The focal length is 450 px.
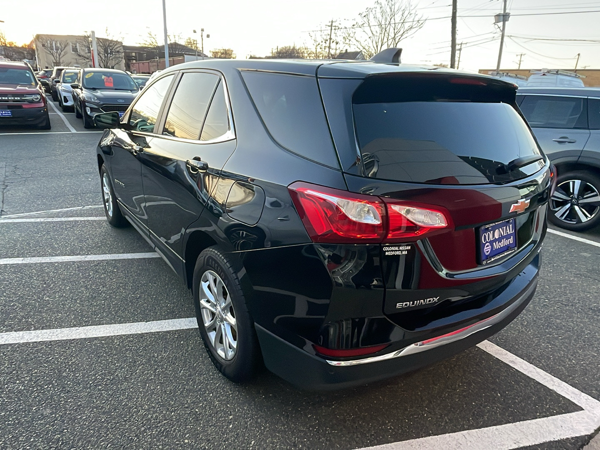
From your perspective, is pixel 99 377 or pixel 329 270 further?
pixel 99 377

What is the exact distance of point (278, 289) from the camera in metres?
1.97

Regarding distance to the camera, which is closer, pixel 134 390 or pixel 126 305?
pixel 134 390

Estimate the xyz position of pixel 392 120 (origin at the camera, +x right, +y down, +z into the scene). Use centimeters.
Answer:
(40, -45, 196)

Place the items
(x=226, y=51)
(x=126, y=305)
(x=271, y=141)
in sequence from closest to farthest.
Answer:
1. (x=271, y=141)
2. (x=126, y=305)
3. (x=226, y=51)

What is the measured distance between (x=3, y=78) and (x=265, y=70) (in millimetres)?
12469

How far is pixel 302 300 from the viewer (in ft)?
6.19

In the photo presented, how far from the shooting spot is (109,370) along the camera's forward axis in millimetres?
2566

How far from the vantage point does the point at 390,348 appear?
1.90 meters

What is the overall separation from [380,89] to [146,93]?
2552 millimetres

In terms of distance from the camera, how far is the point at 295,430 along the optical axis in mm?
2219

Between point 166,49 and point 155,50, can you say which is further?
point 155,50

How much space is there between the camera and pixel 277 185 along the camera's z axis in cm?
196

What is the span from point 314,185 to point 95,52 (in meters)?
35.4

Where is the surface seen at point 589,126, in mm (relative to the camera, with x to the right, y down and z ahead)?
(3386, -1157, 5357)

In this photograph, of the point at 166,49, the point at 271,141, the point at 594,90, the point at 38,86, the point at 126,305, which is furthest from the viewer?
the point at 166,49

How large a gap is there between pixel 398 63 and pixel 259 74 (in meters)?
0.77

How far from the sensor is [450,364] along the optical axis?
9.17 feet

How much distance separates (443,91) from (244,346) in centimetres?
160

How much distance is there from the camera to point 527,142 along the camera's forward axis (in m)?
2.54

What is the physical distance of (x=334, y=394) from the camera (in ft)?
8.13

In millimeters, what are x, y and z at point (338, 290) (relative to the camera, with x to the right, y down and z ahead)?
(153, 260, 1786)

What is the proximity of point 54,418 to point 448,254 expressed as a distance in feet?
6.70
